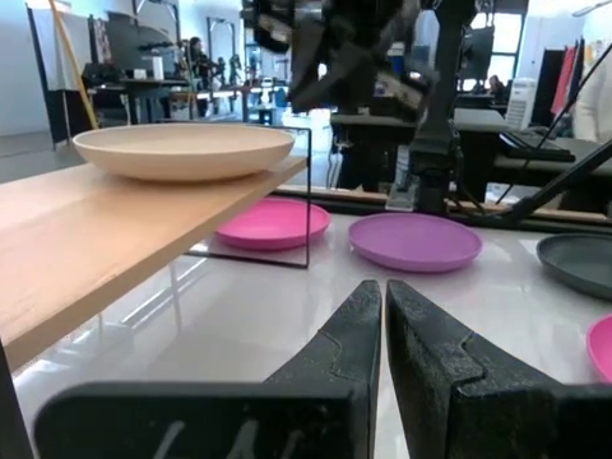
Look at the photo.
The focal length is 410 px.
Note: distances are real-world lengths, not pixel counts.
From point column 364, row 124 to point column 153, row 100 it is 347 cm.
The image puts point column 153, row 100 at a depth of 403 cm.
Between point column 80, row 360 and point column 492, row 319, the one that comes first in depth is point column 80, row 360.
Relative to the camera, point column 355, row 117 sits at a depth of 111 cm.
